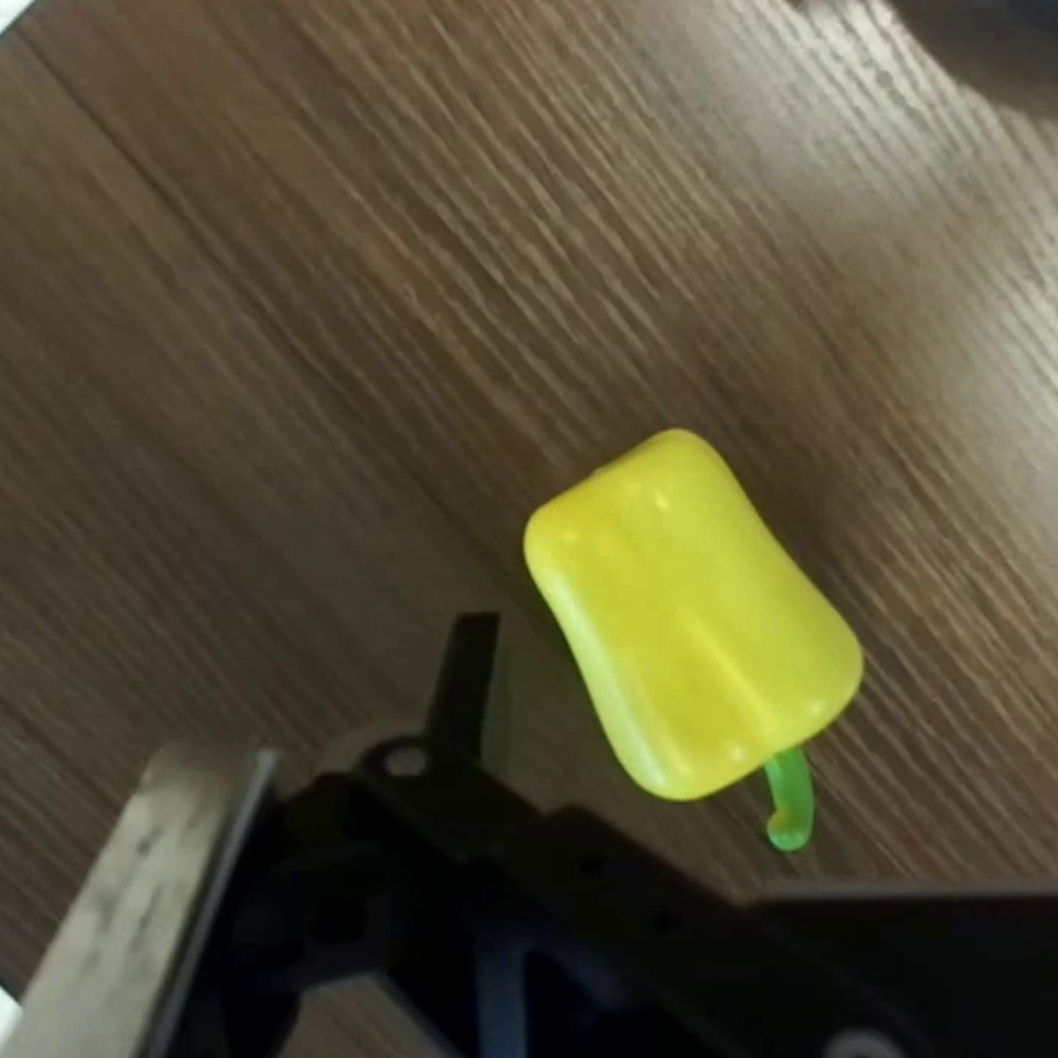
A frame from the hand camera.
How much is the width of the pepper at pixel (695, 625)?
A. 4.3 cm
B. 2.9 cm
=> A.
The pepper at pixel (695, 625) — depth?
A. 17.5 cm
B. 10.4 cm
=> A.
